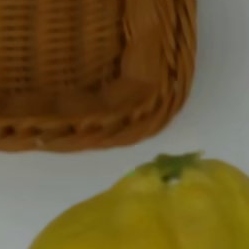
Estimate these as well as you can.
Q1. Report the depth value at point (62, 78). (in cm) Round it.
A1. 32

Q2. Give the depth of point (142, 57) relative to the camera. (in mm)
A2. 288

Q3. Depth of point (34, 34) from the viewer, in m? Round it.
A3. 0.32

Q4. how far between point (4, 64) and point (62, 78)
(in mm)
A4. 31

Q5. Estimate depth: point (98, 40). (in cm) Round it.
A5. 32

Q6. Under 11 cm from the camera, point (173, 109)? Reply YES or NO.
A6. NO

